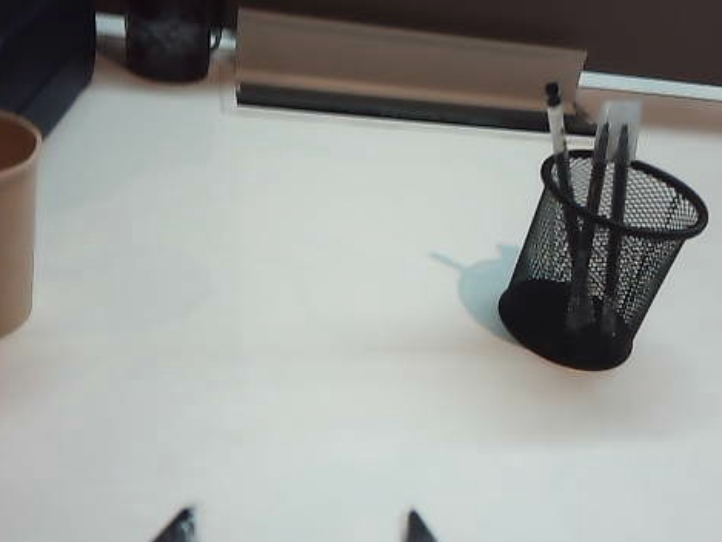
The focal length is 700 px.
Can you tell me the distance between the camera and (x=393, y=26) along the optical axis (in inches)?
28.18

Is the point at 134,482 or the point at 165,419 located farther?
the point at 165,419

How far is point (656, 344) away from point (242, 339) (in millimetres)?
254

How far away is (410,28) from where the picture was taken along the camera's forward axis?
72.2 centimetres

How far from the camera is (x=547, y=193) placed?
0.38m

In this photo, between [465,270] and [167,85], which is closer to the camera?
[465,270]

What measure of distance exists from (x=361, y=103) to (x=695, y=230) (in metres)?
0.38

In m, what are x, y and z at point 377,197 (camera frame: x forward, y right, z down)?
(0.527, 0.013, -0.055)

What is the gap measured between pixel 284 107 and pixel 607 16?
1.243 feet

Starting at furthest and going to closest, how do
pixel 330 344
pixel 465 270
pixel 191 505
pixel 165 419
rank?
pixel 465 270 → pixel 330 344 → pixel 165 419 → pixel 191 505

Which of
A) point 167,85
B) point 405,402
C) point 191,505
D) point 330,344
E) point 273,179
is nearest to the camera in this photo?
point 191,505

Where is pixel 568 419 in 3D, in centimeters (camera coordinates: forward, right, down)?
(36.9, 10.9, 7.8)

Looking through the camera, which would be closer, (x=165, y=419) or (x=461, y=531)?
(x=461, y=531)

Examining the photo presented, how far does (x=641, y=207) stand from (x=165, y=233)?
29.2cm

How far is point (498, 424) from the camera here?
0.36 metres

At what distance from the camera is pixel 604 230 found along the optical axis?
353mm

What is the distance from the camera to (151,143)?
1.749 feet

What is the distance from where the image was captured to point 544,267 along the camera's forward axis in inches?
15.55

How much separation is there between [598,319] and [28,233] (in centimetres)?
29.7

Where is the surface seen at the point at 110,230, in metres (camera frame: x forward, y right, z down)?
(0.436, -0.156, -0.025)

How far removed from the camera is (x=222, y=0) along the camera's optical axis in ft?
2.16

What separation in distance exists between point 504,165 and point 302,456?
1.223 feet

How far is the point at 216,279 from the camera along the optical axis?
0.41 m
